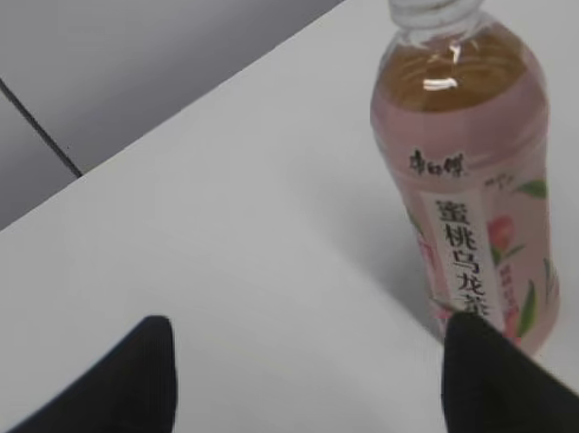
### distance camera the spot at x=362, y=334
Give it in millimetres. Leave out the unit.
335

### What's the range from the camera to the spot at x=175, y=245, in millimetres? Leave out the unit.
435

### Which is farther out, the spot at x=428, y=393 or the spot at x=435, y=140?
spot at x=428, y=393

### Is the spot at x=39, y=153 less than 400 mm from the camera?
no

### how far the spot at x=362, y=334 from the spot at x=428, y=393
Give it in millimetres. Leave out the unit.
50

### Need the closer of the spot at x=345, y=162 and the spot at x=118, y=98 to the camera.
spot at x=345, y=162

